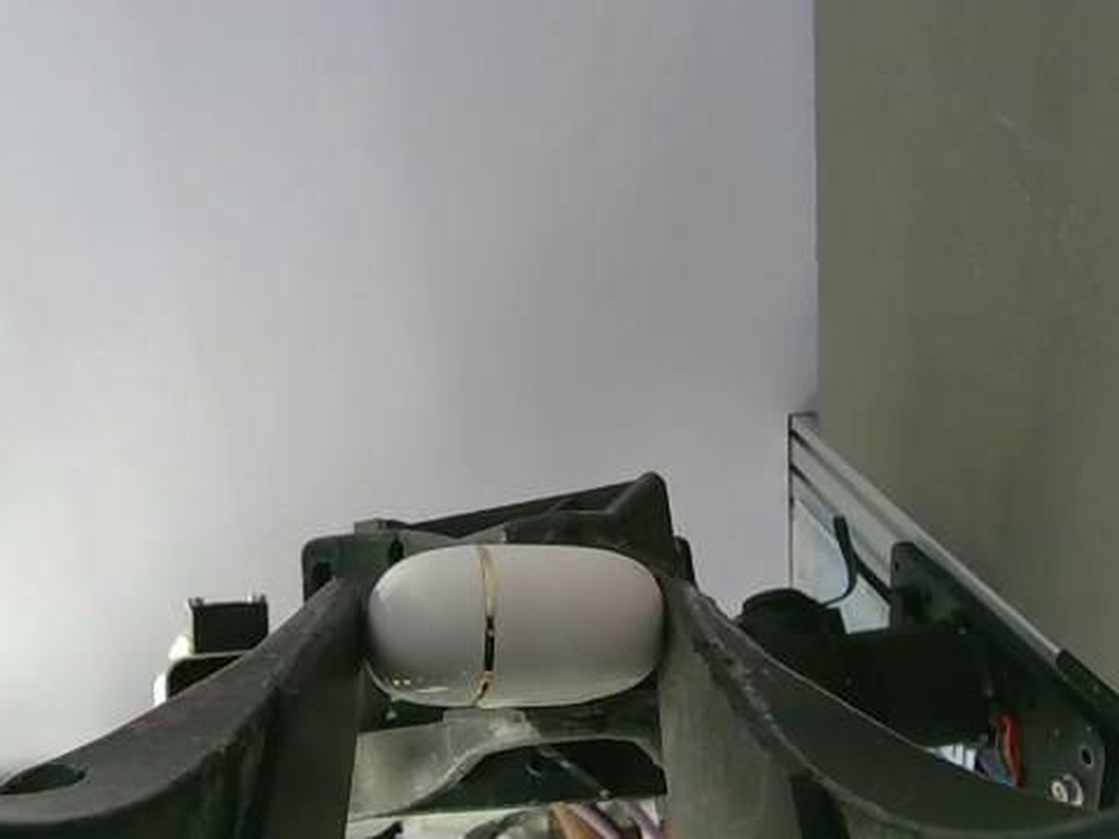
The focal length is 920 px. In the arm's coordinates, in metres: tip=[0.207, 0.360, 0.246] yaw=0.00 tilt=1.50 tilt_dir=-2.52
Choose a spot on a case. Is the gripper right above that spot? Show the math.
Case: pixel (514, 628)
Going straight down, the gripper lands: right of the image
Gap right in the image ≈ 0.003 m
Gap up in the image ≈ 0.019 m
Image right, in the arm's axes = (cos(yaw), sin(yaw)) = (cos(0.00), sin(0.00)) = (1.000, 0.000)
Image up, in the arm's axes = (-sin(yaw), cos(yaw)) = (0.000, 1.000)
Move = gap right × image right + gap up × image up = 0.003 × (1.000, 0.000) + 0.019 × (0.000, 1.000) = (0.003, 0.019) m
Goal = tip + move = (0.207, 0.360) + (0.003, 0.019) = (0.210, 0.379) m
Distance to move = √(0.003² + 0.019²) = 0.019 m
Lined up (within 0.02 m)? 0.019 < 0.02, so yes
